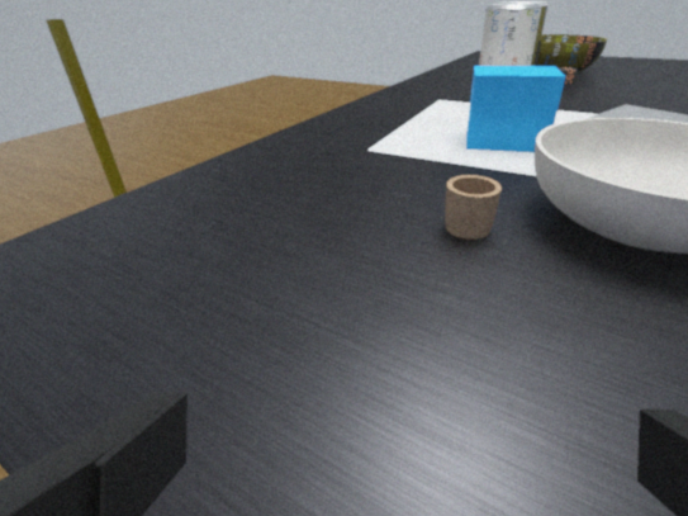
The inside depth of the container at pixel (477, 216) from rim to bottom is 2.9 cm.
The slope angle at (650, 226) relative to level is 70°.
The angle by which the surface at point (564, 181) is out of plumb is 6°.
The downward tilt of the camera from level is 34°.
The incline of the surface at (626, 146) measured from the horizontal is 68°.
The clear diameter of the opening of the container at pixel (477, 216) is 2.8 cm.
